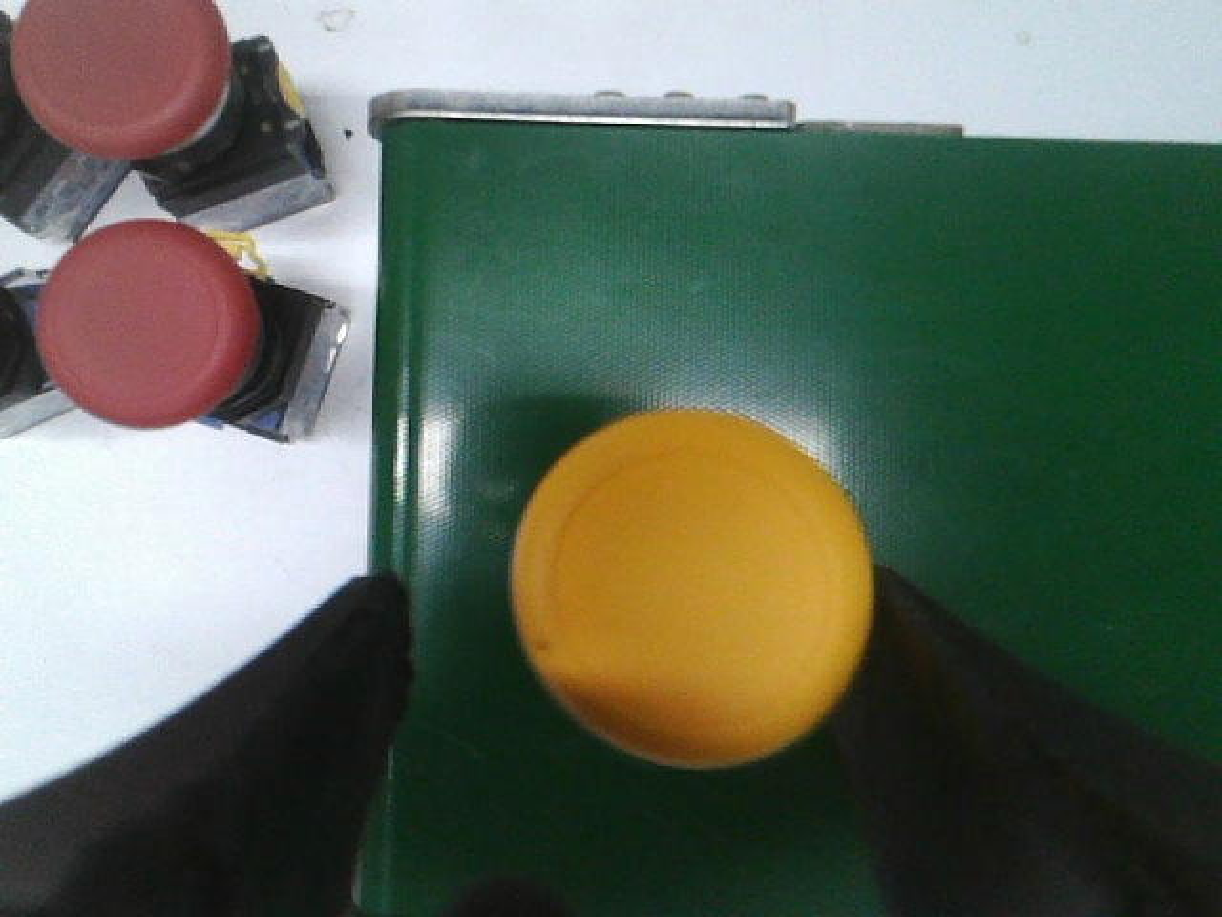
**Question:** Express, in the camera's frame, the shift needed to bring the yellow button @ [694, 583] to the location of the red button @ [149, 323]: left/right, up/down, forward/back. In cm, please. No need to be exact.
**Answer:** left by 9, up by 3 and forward by 6

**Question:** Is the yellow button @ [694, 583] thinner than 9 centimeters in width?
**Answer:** Yes.

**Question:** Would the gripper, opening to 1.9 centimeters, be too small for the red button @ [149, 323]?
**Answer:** Yes.

